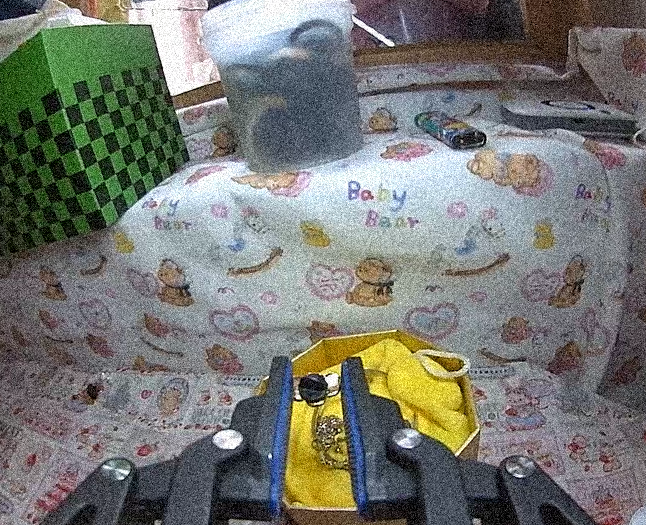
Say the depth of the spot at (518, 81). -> 0.241m.
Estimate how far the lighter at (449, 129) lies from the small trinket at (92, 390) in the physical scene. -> 0.338m.
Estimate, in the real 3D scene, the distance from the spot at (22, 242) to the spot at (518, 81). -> 0.401m.
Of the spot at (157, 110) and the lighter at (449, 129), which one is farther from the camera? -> The spot at (157, 110).
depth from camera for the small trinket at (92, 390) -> 0.263m.
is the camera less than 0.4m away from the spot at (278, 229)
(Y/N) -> Y.
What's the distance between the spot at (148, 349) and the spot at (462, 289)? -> 0.247m.
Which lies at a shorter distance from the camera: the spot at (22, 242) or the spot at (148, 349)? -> The spot at (22, 242).
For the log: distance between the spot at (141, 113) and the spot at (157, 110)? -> 0.023m.
